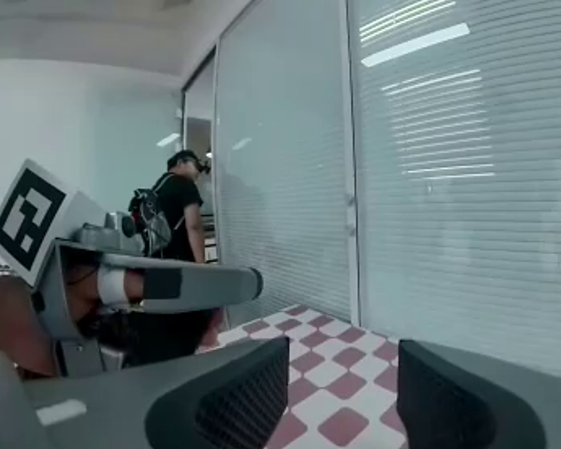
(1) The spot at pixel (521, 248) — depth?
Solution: Looking through the camera, the spot at pixel (521, 248) is about 37.3 centimeters away.
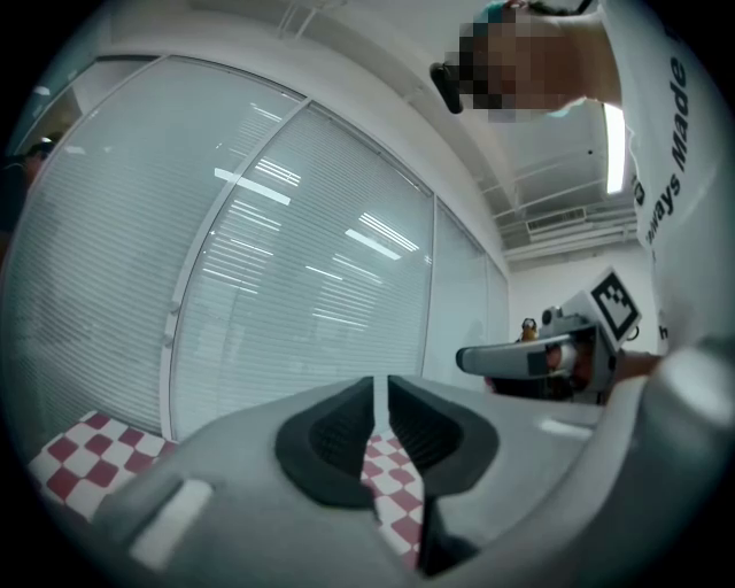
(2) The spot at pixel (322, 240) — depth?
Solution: Looking through the camera, the spot at pixel (322, 240) is about 68.4 centimeters away.
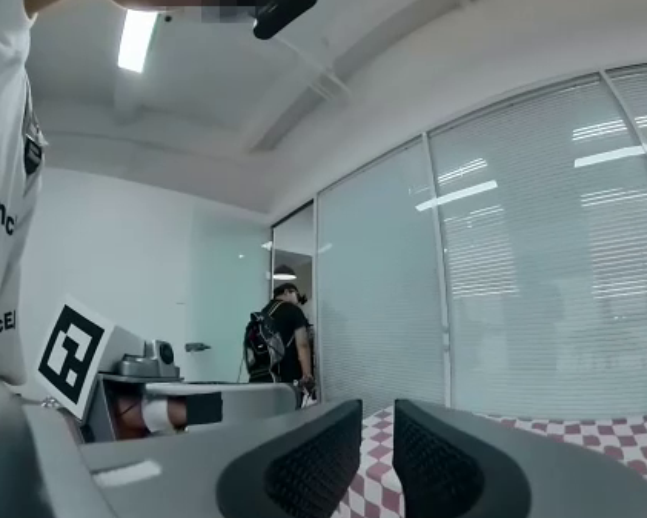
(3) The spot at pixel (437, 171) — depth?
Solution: Looking through the camera, the spot at pixel (437, 171) is about 125.1 centimeters away.
